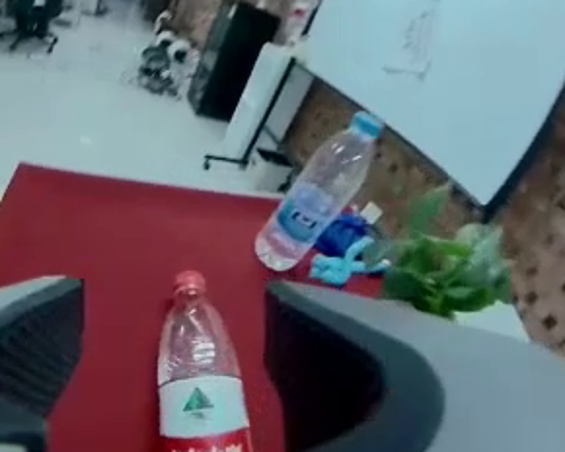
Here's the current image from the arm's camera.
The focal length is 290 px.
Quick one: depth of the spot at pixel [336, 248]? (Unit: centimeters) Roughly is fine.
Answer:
Roughly 50cm
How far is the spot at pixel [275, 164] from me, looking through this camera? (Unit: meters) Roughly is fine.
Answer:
Roughly 1.99m
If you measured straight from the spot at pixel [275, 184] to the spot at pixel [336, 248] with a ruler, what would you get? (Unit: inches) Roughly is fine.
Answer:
Roughly 65in
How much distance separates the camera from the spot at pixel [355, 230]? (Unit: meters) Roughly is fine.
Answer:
Roughly 0.54m
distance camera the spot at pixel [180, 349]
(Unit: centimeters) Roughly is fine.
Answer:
Roughly 23cm
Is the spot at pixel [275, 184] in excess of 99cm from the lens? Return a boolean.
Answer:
True
